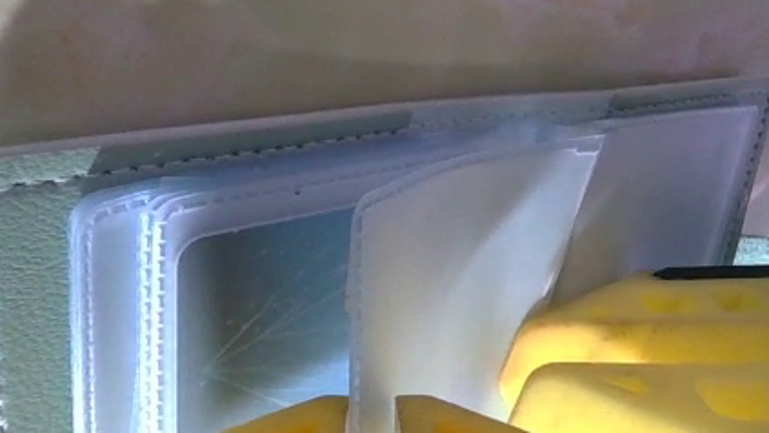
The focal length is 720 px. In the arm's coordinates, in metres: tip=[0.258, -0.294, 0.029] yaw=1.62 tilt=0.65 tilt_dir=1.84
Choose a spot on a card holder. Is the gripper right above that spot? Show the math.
Card holder: pixel (13, 328)
Going straight down, the gripper lands at: (363, 377)
Offset right in the image ≈ -0.039 m
Offset up in the image ≈ 0.017 m
Image right, in the arm's axes = (cos(yaw), sin(yaw)) = (cos(1.62), sin(1.62)) = (-0.049, 0.999)
Image up, in the arm's axes = (-sin(yaw), cos(yaw)) = (-0.999, -0.049)
Move = offset right · image right + offset up · image up = -0.039 · (-0.049, 0.999) + 0.017 · (-0.999, -0.049) = (-0.015, -0.040) m
Target = tip + move = (0.258, -0.294) + (-0.015, -0.040) = (0.243, -0.334) m
Length of the move = √((-0.015)² + (-0.040)²) = 0.043 m
Lined up (within 0.02 m)? 0.043 ≥ 0.02, so no
